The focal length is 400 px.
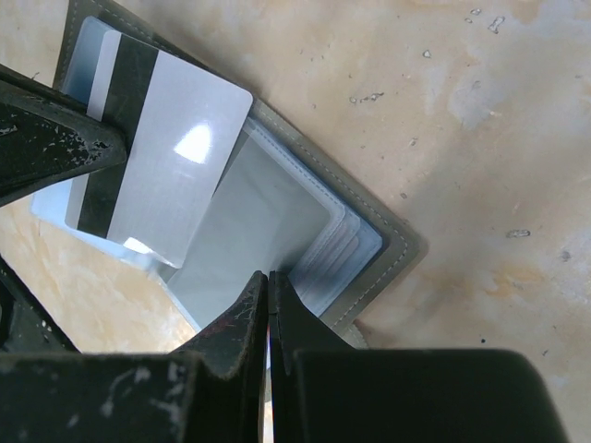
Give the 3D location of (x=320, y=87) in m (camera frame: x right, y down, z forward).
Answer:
(0.009, -0.047, 0.139)

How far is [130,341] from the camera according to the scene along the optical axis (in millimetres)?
227

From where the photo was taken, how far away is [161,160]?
153mm

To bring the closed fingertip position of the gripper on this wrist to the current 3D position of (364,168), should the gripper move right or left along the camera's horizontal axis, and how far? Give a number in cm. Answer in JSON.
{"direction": "right", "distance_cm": 3.2}

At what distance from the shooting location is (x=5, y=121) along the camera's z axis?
124mm

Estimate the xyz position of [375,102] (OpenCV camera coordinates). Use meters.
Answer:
(0.026, -0.039, 0.131)

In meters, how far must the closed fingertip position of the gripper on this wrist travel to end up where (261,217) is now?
0.024

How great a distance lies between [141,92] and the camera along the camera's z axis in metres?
0.141

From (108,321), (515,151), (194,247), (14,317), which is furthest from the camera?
(14,317)

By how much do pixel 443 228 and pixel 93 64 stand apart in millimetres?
131

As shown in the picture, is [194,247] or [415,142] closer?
[415,142]

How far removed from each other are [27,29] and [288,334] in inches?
9.32

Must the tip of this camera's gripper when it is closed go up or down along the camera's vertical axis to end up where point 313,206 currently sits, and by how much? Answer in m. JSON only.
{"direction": "up", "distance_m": 0.027}

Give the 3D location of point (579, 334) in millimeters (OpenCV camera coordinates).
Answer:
(81, 32, 116)

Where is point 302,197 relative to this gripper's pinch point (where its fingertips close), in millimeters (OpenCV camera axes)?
(11, -30, -3)

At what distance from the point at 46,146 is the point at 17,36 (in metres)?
0.139

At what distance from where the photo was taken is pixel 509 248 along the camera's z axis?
120mm

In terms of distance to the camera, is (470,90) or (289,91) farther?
(289,91)

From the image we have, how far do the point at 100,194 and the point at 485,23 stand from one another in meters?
0.146

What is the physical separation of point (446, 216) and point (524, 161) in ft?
0.087

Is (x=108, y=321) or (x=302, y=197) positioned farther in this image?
(x=108, y=321)

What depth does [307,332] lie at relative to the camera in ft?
0.291

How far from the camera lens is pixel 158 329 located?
21.2cm

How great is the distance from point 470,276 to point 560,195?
34 millimetres

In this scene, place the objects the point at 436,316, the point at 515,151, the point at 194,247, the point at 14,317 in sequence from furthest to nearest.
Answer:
the point at 14,317 → the point at 194,247 → the point at 436,316 → the point at 515,151

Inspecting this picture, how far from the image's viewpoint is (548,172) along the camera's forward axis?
0.367 ft

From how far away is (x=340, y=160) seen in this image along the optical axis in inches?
5.54
